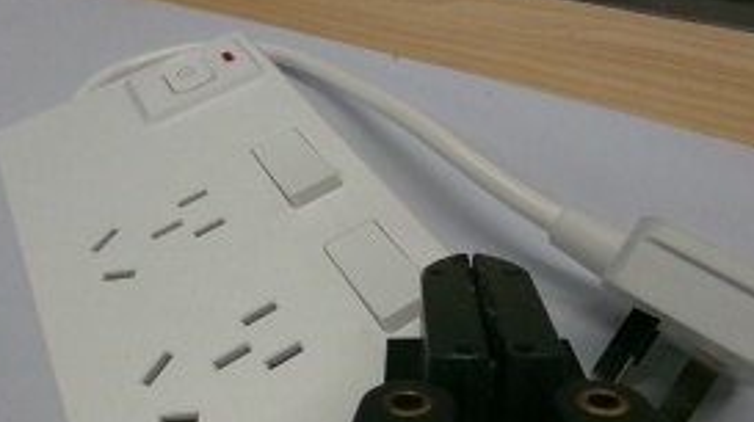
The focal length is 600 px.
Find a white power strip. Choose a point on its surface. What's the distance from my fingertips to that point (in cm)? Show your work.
Where the fingertips would meet: at (466, 302), depth ≈ 11.2 cm
White power strip: at (227, 252), depth ≈ 13.9 cm
Forward = object depth − fingertip depth = 13.9 − 11.2 = 2.7 cm
Right of the fingertips ≈ -5.3 cm
Down from the fingertips ≈ -1.0 cm
Straight-line distance = √(forward² + right² + down²) = √(2.7² + (-5.3)² + (-1.0)²) = 6.0 cm
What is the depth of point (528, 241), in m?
0.17
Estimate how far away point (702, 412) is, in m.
0.13
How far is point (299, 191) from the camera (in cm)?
14.6
